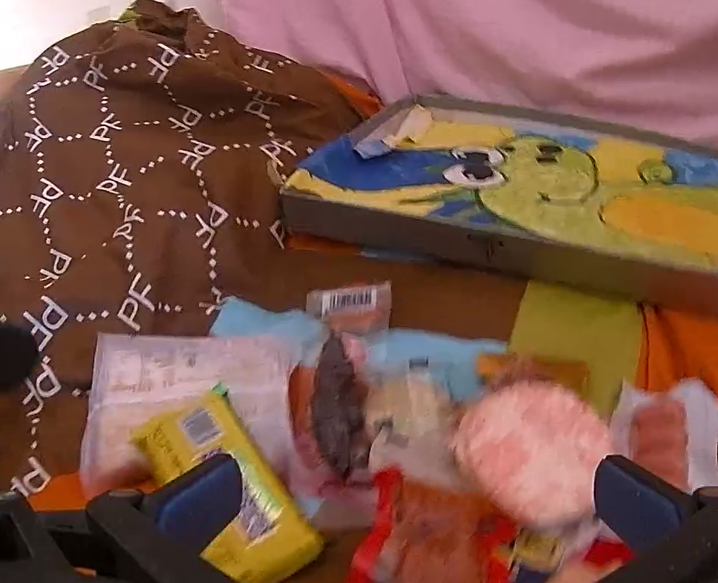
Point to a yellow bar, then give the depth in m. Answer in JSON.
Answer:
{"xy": [283, 545], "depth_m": 0.218}

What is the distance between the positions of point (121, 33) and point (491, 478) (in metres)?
0.49

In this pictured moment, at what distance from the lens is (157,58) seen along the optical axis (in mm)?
450

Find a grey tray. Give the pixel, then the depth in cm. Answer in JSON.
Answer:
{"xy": [488, 250], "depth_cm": 35.3}

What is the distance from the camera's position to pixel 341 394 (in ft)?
0.97

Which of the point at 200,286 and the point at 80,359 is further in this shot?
the point at 200,286

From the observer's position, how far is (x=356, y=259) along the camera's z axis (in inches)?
16.57

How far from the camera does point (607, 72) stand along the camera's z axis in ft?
1.56

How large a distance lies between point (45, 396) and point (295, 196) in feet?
0.76

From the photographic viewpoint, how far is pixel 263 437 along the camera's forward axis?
27.7cm

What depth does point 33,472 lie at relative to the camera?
254 millimetres

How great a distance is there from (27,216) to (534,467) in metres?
0.42

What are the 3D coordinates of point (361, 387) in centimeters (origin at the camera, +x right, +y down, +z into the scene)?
(0.1, 5.2, 29.8)

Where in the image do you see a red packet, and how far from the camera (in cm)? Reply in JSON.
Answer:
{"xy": [436, 543], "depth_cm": 20.4}

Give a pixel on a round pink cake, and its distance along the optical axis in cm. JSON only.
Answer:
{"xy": [532, 458], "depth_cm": 23.1}

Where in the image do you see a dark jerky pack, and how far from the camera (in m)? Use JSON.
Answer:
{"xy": [339, 406], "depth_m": 0.289}

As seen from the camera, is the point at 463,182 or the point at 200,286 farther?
the point at 463,182

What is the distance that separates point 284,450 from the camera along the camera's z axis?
0.28m

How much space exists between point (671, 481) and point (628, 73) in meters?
0.41

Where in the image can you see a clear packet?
(168, 380)

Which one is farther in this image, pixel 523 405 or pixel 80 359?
pixel 80 359

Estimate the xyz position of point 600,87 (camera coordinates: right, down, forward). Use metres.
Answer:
(0.234, -0.208, 0.486)

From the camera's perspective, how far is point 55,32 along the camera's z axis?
0.87 meters
